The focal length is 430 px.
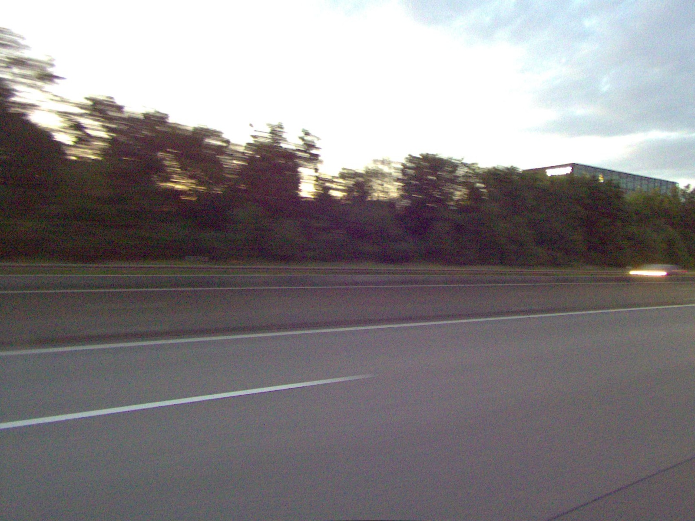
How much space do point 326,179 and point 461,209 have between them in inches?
735

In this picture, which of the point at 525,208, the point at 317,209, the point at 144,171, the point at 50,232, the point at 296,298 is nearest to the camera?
the point at 296,298

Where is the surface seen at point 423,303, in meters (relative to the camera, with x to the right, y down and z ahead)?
(2.03, 1.09, 11.19)

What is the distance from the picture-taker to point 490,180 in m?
51.2

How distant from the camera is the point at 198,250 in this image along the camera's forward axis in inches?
1317

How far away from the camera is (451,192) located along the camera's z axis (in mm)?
43713

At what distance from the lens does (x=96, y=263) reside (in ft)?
98.5

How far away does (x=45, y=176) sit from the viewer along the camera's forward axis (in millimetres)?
31253

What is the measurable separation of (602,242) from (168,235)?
57.1 meters

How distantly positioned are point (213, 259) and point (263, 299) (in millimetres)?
25281

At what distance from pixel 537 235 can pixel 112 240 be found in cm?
4770

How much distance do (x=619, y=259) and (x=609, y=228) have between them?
5.20m

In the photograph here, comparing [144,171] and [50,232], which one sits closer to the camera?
[50,232]

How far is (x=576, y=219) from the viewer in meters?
55.5

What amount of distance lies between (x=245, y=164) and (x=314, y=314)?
3074 centimetres

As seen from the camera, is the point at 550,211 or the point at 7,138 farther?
the point at 550,211

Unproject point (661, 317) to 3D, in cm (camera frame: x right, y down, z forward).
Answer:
(931, 163, 1206)

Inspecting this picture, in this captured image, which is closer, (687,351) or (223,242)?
(687,351)

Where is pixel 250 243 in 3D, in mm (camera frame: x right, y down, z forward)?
(-7595, -1275, 34497)

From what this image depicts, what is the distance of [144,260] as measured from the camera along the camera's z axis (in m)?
31.3

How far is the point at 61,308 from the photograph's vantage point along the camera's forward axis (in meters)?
7.72

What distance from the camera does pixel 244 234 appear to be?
111 ft

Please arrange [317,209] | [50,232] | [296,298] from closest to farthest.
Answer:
[296,298]
[50,232]
[317,209]
